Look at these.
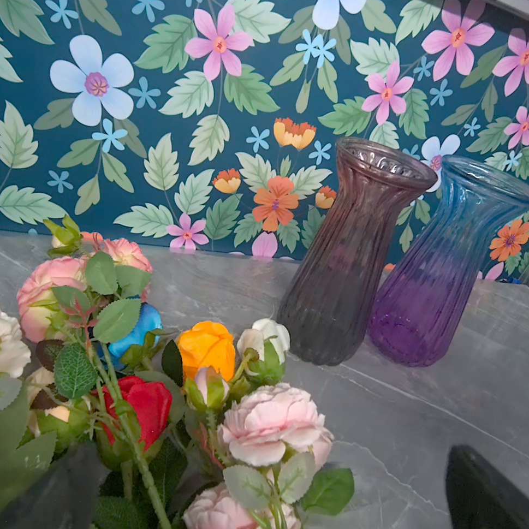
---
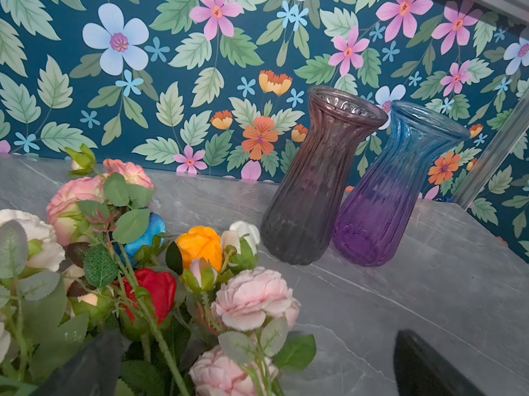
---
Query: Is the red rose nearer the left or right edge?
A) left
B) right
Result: A
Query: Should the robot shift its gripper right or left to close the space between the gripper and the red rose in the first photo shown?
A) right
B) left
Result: B
